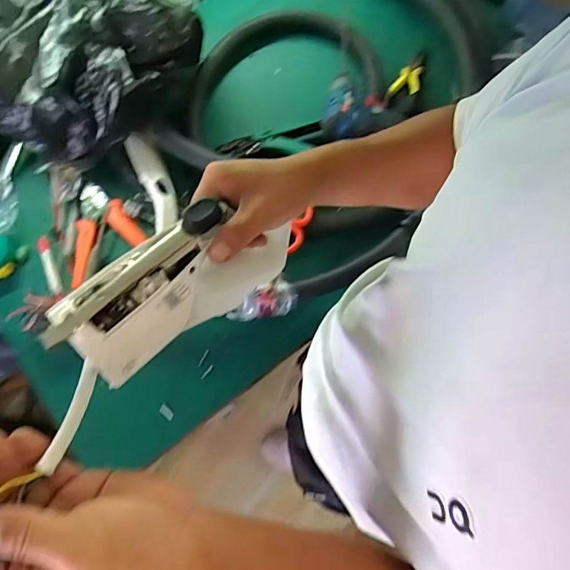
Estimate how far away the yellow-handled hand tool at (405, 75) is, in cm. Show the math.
Opposite edges: (422, 52), (390, 98)
Real size parallel to the image plane ≈ 9.8 cm
Size in the image = √((422 - 390)² + (98 - 52)²) = 56 px
Focal length ≈ 440 px
Distance from the camera = focal length × real size / size in the image = 440 × 9.8 / 56 = 77.0 cm
